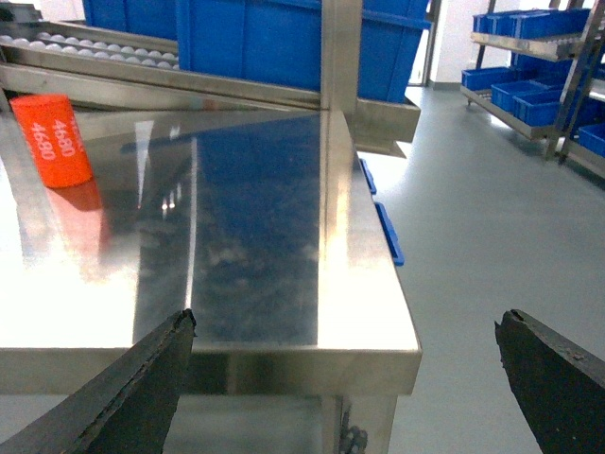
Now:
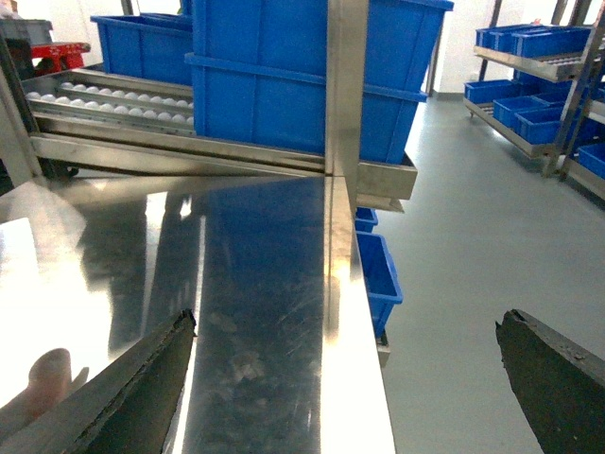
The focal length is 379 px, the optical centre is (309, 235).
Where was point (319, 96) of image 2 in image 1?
[314, 24]
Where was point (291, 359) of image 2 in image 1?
[280, 246]
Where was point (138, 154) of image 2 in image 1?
[116, 86]
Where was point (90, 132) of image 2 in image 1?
[63, 64]
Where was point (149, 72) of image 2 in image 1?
[134, 25]
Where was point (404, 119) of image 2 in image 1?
[405, 52]
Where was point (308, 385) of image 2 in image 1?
[301, 267]
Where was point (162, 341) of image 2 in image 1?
on the gripper
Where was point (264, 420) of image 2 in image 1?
[244, 297]
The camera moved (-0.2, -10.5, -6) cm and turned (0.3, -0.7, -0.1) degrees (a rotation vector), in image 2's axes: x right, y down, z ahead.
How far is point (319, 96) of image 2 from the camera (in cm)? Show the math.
Match in image 1: (314, 24)
Lens distortion: small
Corrected for the turn = (314, 24) rotated by (-0.3, 0.7, 0.1) degrees = (319, 27)
Shift in y = 27 - 96 = -69 px
Pixels from centre = 27 - 235 = -208 px
Depth = (focal length * move down - pixels from centre * move ahead) / shift = (379 * (-10.5) - (-208) * (-6)) / (-69) = (-3979.5 - 1248) / (-69) = -5227.5 / (-69) = 75.8 cm
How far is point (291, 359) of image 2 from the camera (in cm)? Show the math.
Match in image 1: (280, 246)
Lens distortion: small
Corrected for the turn = (280, 246) rotated by (-0.3, 0.7, 0.1) degrees = (285, 248)
Shift in y = 248 - 359 = -111 px
Pixels from centre = 248 - 235 = 13 px
Depth = (focal length * move down - pixels from centre * move ahead) / shift = (379 * (-10.5) - 13 * (-6)) / (-111) = (-3979.5 - (-78)) / (-111) = -3901.5 / (-111) = 35.1 cm
